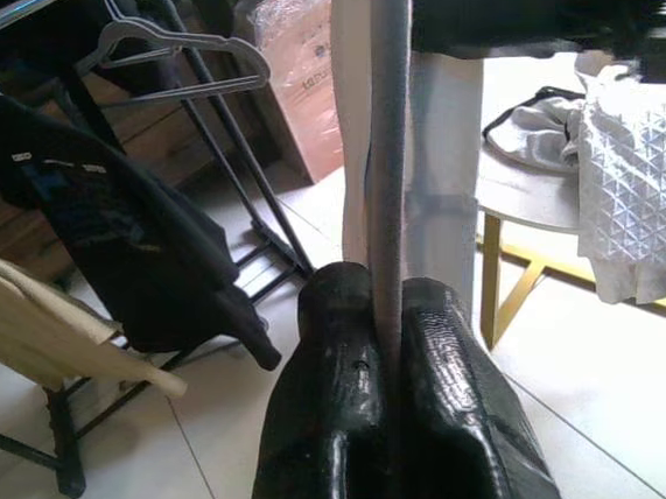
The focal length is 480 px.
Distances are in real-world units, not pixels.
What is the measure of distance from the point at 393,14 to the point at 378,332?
0.044m

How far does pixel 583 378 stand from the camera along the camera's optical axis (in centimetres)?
82.6

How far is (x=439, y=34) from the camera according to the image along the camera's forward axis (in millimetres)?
208

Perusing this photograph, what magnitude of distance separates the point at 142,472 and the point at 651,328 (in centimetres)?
102.1

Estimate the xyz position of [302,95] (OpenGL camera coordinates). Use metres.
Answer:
(-0.083, 0.427, -1.277)

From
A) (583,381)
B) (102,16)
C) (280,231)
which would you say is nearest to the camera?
(102,16)

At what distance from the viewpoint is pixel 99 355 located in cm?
78.3

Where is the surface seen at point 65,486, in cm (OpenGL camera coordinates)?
(-53.1, -47.2, -92.6)

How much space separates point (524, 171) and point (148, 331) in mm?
735

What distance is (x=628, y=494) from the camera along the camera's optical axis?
700 millimetres

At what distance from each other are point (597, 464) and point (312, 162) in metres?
1.039

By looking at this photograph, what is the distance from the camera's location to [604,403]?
79.1 cm

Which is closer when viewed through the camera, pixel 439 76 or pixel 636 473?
pixel 439 76

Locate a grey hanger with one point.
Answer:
[388, 139]

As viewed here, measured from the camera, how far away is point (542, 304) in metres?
0.939

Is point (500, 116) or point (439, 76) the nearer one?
point (439, 76)

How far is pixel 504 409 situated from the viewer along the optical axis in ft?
0.206

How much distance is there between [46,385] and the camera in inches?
37.29
